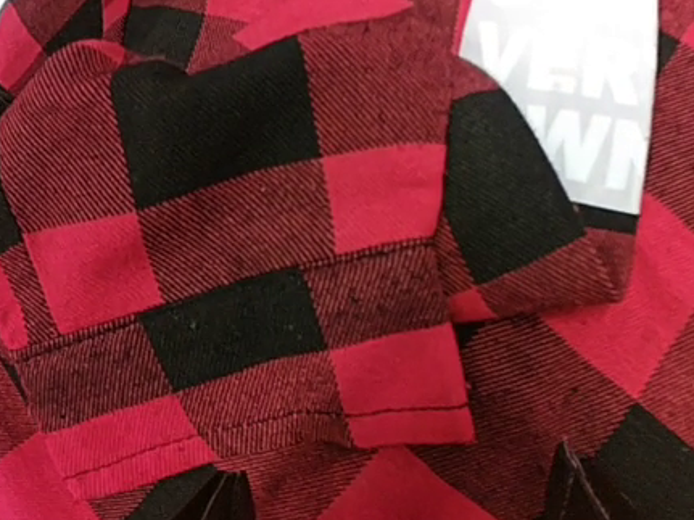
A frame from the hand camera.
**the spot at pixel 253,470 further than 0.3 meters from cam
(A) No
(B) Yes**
(A)

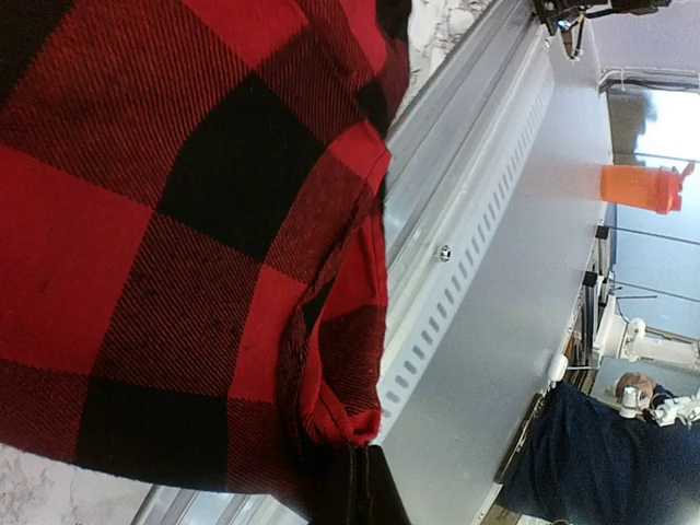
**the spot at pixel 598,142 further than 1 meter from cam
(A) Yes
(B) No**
(B)

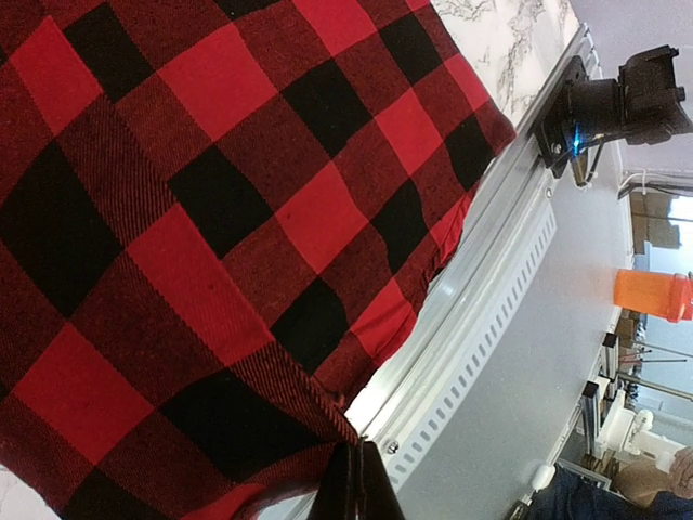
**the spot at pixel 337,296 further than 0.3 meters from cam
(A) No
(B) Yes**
(A)

